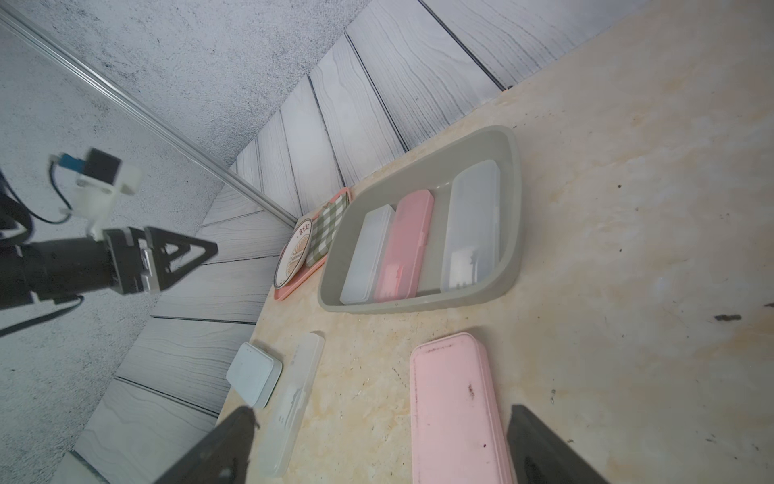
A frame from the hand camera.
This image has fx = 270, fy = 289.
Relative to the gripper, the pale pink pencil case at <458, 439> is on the right.
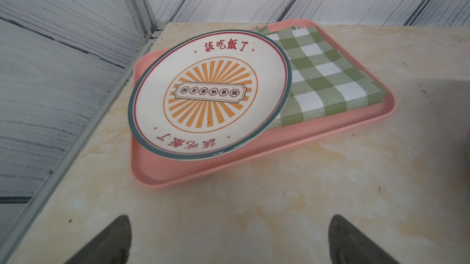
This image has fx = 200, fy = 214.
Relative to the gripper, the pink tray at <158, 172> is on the left.
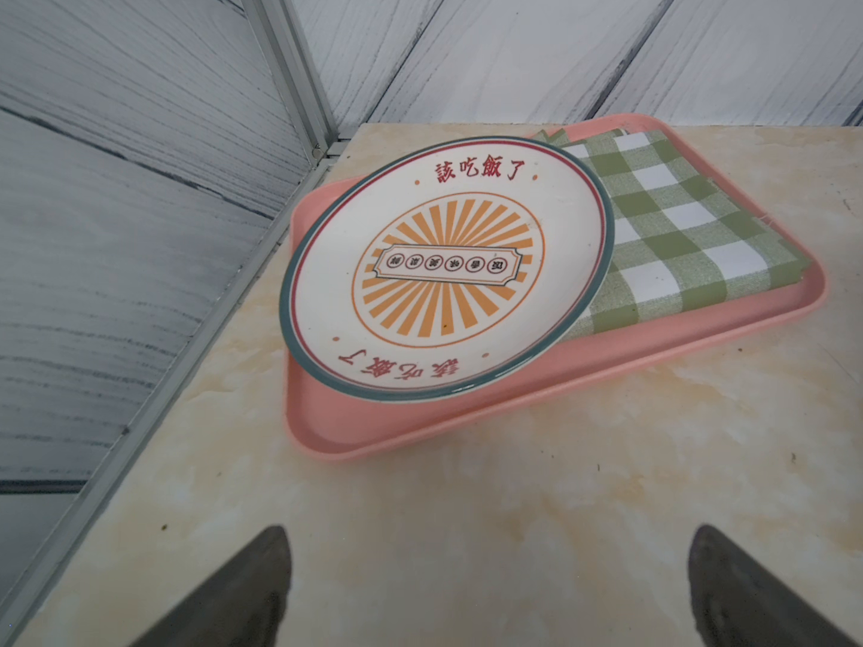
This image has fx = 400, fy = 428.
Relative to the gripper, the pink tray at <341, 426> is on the left.
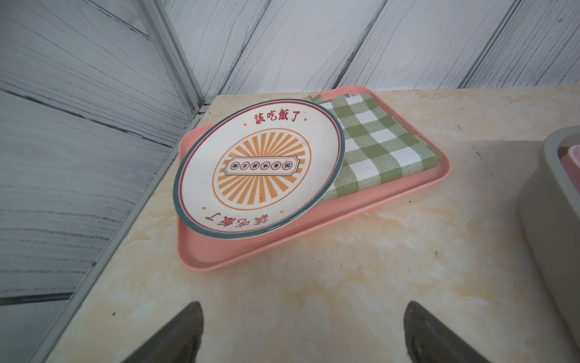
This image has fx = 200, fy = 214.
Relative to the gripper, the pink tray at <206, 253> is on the left.
